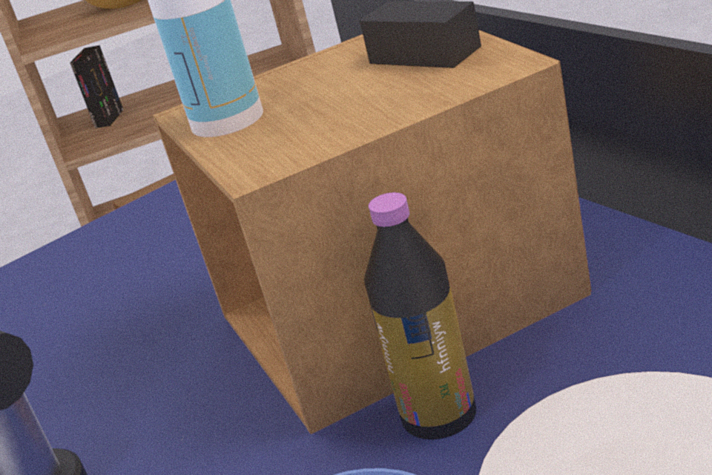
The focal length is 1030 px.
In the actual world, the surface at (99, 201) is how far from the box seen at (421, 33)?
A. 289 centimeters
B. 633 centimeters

A

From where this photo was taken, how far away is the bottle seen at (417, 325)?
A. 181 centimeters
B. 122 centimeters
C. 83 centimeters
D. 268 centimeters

C

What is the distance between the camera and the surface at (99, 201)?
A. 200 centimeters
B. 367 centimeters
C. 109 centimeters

B

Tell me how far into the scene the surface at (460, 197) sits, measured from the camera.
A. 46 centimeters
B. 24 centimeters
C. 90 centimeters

C

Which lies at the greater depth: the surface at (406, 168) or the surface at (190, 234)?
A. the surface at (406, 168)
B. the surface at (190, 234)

B

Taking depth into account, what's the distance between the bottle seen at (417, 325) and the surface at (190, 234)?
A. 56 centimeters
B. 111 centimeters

A

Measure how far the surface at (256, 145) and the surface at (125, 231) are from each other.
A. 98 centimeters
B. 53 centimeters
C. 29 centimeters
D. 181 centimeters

B

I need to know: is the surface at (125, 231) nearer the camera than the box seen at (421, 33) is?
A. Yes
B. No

B

